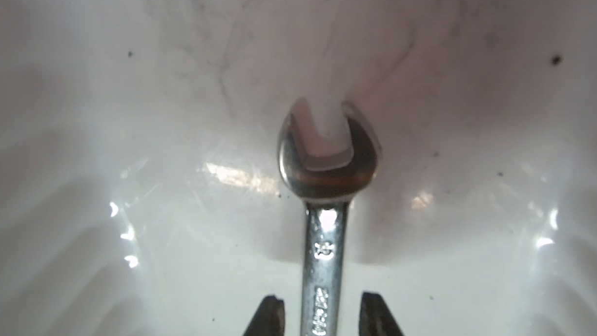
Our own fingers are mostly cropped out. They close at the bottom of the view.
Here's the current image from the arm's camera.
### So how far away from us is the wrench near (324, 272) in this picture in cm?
In camera coordinates, the wrench near (324, 272) has a depth of 11.1 centimetres.

